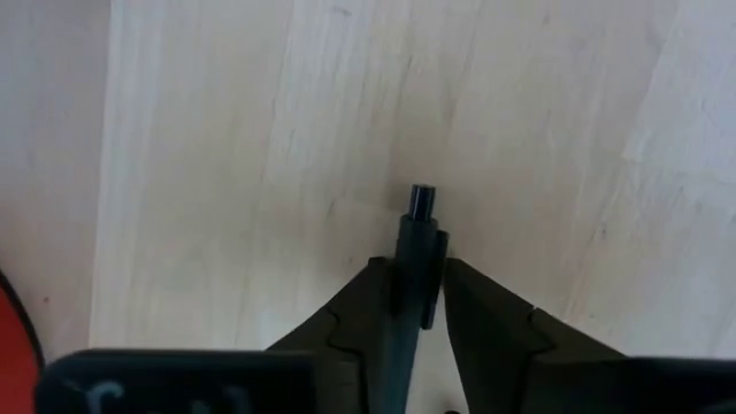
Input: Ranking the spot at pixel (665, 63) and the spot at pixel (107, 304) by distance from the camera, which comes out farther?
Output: spot at pixel (107, 304)
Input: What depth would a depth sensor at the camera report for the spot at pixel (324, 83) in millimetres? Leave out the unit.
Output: 92
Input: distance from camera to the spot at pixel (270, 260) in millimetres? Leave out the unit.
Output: 103
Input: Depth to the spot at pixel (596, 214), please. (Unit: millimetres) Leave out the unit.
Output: 97
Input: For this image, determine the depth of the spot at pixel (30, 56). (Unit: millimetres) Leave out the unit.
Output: 93
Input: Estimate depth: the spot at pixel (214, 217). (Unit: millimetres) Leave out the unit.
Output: 101
